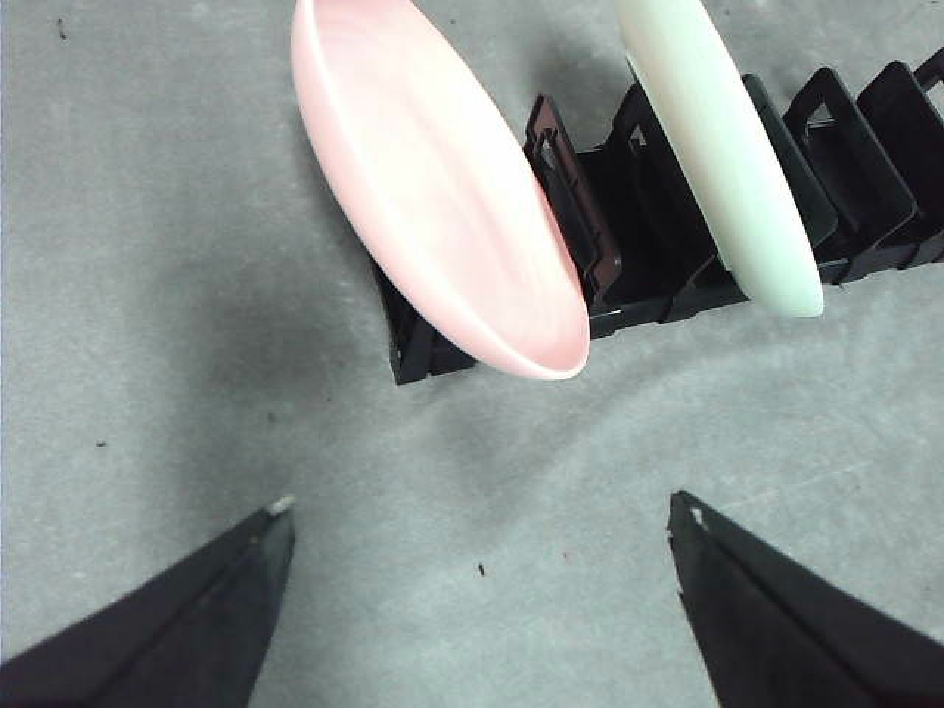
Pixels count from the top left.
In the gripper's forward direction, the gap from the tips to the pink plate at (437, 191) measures 205 millimetres.
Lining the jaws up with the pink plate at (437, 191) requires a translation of 22 millimetres to the left and 34 millimetres up.
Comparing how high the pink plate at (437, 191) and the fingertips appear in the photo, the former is higher.
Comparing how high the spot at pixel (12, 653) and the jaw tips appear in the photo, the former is lower.
